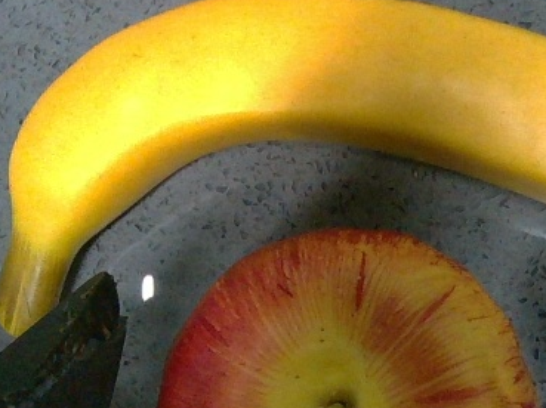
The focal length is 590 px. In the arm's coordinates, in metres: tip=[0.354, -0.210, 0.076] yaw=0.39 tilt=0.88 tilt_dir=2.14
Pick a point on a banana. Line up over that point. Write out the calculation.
Banana: pixel (523, 110)
Spot straight below the gripper: (351, 279)
Gap right in the picture ≈ 0.035 m
Gap up in the picture ≈ 0.038 m
Picture right, in the arm's axes = (cos(yaw), sin(yaw)) = (cos(0.39), sin(0.39)) = (0.925, 0.380)
Picture up, in the arm's axes = (-sin(yaw), cos(yaw)) = (-0.380, 0.925)
Move = gap right × picture right + gap up × picture up = 0.035 × (0.925, 0.380) + 0.038 × (-0.380, 0.925) = (0.018, 0.048) m
New position = tip + move = (0.354, -0.210) + (0.018, 0.048) = (0.372, -0.162) m
Distance to move = √(0.018² + 0.048²) = 0.051 m
Lined up before the move (within 0.02 m)? 0.051 ≥ 0.02, so no
